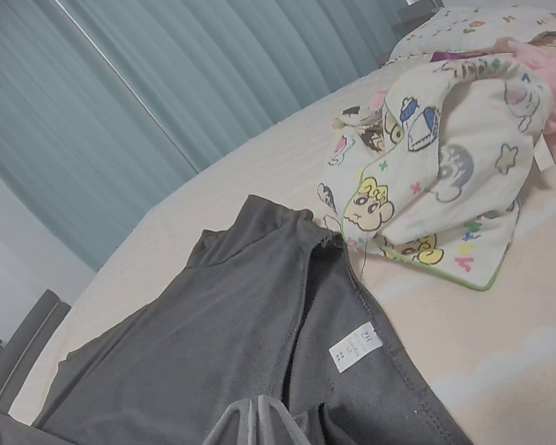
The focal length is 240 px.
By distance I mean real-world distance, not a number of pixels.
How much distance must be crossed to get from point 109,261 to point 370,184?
1.109 metres

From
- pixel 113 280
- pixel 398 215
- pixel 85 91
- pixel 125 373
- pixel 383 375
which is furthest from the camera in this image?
pixel 85 91

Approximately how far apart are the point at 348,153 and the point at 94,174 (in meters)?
1.990

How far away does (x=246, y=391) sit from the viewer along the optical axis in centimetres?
14.1

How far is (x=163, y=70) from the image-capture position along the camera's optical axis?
128.7 centimetres

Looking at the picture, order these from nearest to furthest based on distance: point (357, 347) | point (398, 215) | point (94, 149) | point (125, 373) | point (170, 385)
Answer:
point (357, 347)
point (398, 215)
point (170, 385)
point (125, 373)
point (94, 149)

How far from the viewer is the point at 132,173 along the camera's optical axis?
1.589 metres

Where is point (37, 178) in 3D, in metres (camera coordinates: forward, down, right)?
(1.470, -0.496, -1.975)

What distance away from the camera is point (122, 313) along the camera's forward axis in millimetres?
373

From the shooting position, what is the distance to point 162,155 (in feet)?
5.086

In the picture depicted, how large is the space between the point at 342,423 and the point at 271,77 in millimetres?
1597

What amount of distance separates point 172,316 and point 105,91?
1719 millimetres

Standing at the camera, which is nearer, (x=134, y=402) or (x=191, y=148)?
(x=134, y=402)

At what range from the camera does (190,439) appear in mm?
122

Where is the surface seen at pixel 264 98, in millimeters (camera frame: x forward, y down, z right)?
(1430, -752, -68)

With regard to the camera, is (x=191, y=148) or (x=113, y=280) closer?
(x=113, y=280)

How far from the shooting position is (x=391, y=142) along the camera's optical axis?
192 mm

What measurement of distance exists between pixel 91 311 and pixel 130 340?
385 millimetres

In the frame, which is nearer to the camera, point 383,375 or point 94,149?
point 383,375

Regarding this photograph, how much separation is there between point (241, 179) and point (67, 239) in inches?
88.69

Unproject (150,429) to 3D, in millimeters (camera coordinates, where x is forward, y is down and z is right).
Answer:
(139, 173, -107)

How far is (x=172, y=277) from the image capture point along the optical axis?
1.205 feet

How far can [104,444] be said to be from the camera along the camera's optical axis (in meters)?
0.137
